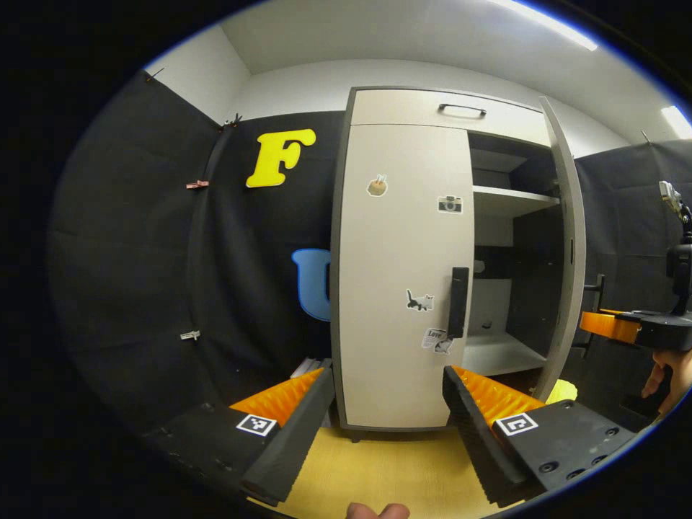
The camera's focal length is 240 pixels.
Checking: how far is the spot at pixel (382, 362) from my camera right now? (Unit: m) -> approximately 0.425 m
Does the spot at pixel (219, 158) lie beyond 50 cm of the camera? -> yep
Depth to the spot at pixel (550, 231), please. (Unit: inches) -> approximately 15.9 in
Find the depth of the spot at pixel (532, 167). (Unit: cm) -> approximately 44.9 cm
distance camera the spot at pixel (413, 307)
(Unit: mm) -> approximately 409 mm
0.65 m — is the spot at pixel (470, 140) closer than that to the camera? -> yep
